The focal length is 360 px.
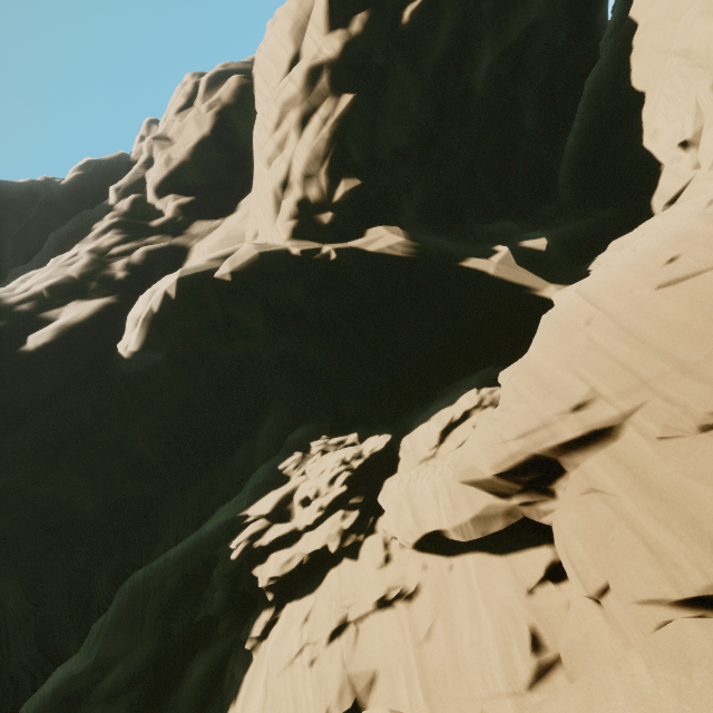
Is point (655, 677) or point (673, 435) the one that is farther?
point (673, 435)

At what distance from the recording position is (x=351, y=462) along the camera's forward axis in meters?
15.1

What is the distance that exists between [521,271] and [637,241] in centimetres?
433

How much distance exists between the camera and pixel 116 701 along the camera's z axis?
14031 millimetres

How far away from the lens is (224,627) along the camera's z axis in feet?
44.0

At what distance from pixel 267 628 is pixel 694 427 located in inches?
527

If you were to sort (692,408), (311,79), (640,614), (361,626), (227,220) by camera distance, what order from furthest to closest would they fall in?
(227,220) > (311,79) > (361,626) > (692,408) > (640,614)

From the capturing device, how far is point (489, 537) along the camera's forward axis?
9875 millimetres

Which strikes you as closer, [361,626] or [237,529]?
[361,626]

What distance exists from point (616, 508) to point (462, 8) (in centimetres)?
2777

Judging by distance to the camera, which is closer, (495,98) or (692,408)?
(692,408)

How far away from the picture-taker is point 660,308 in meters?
8.69

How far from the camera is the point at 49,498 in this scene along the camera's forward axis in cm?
2233

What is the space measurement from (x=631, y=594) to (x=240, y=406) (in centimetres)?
1981

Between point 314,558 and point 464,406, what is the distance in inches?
306

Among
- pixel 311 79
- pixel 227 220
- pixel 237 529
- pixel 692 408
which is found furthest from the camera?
pixel 227 220

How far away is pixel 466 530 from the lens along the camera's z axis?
31.2 feet

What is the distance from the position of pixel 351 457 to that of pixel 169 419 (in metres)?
12.0

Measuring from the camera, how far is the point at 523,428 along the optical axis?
8859mm

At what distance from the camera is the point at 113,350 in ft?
81.5

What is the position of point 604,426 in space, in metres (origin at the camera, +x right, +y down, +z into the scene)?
(5.57, 1.57, 8.02)

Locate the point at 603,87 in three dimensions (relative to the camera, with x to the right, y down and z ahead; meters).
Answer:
(12.35, -13.47, 17.84)

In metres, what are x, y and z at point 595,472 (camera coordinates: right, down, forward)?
(5.17, 2.52, 7.71)
